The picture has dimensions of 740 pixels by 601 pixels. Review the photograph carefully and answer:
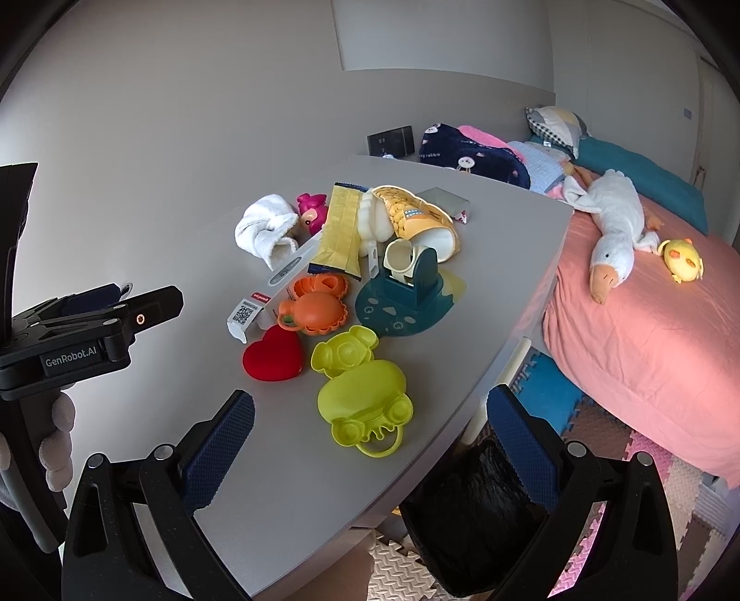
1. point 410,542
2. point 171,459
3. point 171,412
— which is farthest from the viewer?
point 410,542

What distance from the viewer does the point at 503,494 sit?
24.47 inches

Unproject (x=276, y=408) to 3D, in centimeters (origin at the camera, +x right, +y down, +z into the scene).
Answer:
(-6.5, 6.8, 18.2)

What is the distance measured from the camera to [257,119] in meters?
0.40

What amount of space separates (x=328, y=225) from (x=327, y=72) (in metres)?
0.45

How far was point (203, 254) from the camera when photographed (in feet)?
1.17

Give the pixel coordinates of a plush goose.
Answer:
[615, 231]

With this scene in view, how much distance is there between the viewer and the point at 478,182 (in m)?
0.41

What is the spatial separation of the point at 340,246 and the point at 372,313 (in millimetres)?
67

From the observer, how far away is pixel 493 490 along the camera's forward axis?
637 mm

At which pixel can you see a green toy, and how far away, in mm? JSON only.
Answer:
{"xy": [366, 402], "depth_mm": 149}

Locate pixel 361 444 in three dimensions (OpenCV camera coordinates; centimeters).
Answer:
(-0.5, 8.0, 15.7)

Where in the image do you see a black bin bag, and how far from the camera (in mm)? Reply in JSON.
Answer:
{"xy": [481, 509], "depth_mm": 609}

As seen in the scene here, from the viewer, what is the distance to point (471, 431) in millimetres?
579

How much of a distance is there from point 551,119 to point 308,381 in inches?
76.99

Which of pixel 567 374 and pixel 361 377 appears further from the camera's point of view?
pixel 567 374

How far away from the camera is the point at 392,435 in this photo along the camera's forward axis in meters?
0.16

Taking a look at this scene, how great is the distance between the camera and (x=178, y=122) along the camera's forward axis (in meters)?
0.30

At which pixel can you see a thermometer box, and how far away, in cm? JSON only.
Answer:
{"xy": [273, 287], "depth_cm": 23.4}

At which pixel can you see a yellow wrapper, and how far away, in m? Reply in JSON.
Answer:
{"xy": [340, 231], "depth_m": 0.259}

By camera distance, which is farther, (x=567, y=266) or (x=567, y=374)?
(x=567, y=374)

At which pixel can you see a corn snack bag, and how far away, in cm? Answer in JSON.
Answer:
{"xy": [416, 217], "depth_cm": 23.4}

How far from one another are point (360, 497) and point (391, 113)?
0.78 m
